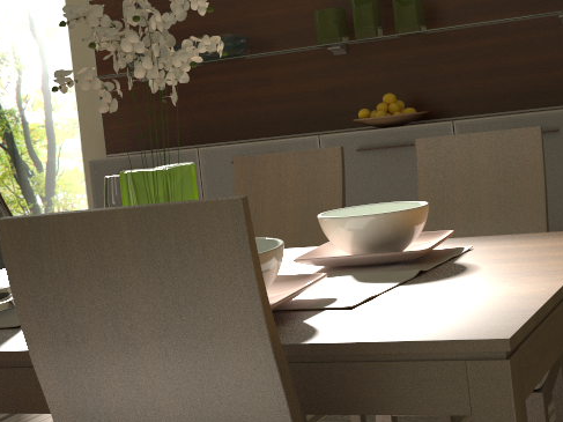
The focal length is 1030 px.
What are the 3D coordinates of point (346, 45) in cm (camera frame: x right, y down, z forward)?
(29, -75, 463)

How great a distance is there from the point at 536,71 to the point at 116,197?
8.36 feet

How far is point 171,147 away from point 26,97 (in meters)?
1.08

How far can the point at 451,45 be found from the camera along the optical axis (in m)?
4.50

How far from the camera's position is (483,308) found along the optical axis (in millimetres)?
1534

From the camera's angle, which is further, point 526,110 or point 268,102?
point 268,102

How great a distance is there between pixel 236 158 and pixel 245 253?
1863 millimetres

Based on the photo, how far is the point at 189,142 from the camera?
204 inches

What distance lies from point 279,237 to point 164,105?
2.38m

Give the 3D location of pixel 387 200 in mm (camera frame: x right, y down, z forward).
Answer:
(454, -44, 4367)

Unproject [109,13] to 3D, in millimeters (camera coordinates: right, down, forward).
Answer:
(-880, -1015, 5297)

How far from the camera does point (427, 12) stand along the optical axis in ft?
14.9

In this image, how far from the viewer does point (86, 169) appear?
18.1 ft

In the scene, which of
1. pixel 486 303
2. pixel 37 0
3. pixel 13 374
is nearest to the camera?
pixel 486 303

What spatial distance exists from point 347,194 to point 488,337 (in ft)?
10.2

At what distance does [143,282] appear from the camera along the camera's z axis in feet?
4.31

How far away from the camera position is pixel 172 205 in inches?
50.0

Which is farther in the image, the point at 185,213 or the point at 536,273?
the point at 536,273

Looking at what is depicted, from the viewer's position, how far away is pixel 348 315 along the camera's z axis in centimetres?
162

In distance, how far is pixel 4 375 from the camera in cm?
171

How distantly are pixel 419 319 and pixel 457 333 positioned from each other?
13 centimetres

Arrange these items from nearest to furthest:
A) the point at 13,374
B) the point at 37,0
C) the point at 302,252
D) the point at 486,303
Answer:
the point at 486,303
the point at 13,374
the point at 302,252
the point at 37,0

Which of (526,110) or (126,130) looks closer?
(526,110)
